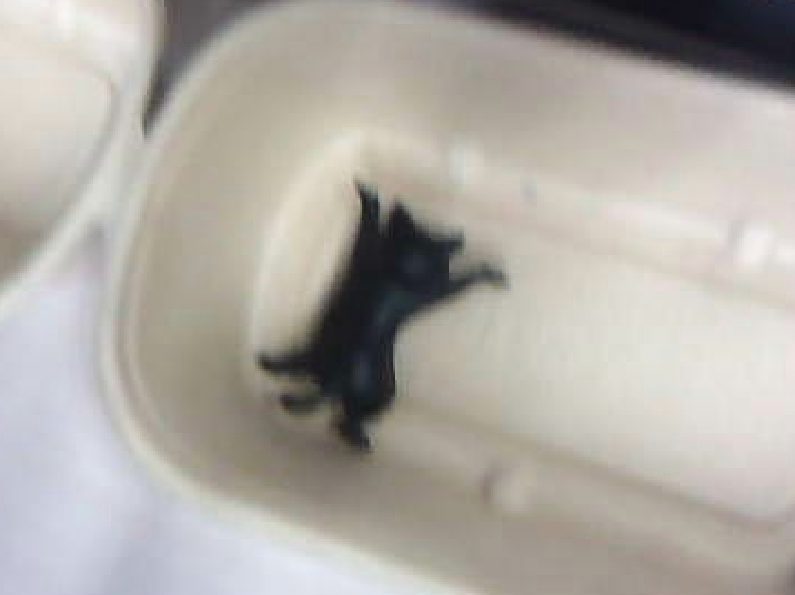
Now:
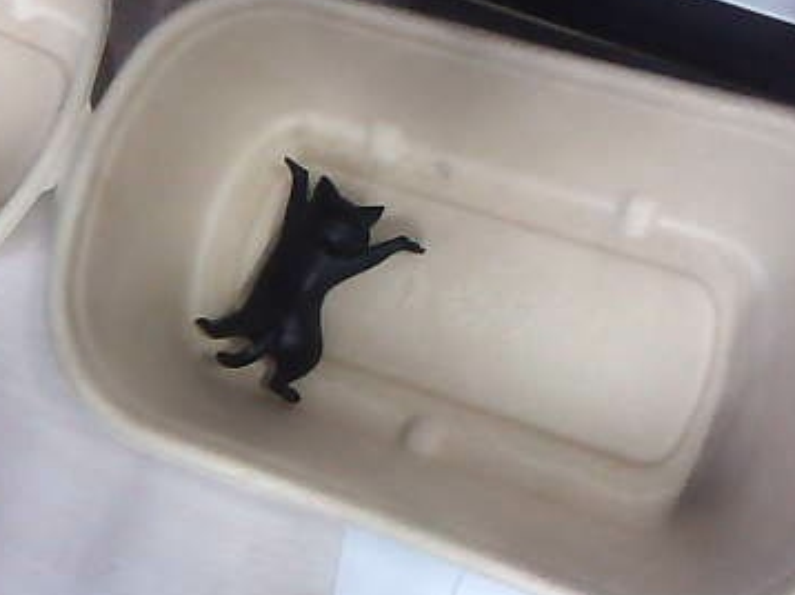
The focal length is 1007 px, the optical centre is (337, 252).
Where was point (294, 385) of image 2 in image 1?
[364, 430]
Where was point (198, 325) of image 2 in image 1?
[259, 365]
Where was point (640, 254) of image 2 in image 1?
[753, 287]
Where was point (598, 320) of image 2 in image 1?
[705, 362]
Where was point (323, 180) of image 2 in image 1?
[395, 206]
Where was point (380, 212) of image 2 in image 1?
[459, 239]
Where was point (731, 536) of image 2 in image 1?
out of view
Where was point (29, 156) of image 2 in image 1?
[75, 180]
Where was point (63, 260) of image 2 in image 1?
[112, 300]
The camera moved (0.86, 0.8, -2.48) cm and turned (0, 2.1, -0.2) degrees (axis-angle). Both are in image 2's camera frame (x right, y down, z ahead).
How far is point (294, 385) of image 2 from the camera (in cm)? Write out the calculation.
In image 1: (364, 430)
Lens distortion: small
Without the rotation = (364, 430) rotated by (0, -2.1, 0.2) degrees = (326, 430)
Parallax in y = 430 - 385 = 45 px
Pixels from centre = 430 - 252 = 178 px
Depth = (focal length * move down - pixels from centre * move ahead) / parallax = (1007 * 0.8 - 178 * (-2.48)) / 45 = (805.6 - (-441.44)) / 45 = 1247.04 / 45 = 27.7 cm
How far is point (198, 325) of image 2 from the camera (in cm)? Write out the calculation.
In image 1: (259, 365)
Lens distortion: small
Without the rotation = (259, 365) rotated by (0, -2.1, 0.2) degrees = (221, 365)
Parallax in y = 365 - 325 = 40 px
Pixels from centre = 365 - 252 = 113 px
Depth = (focal length * move down - pixels from centre * move ahead) / parallax = (1007 * 0.8 - 113 * (-2.48)) / 40 = (805.6 - (-280.24)) / 40 = 1085.84 / 40 = 27.1 cm
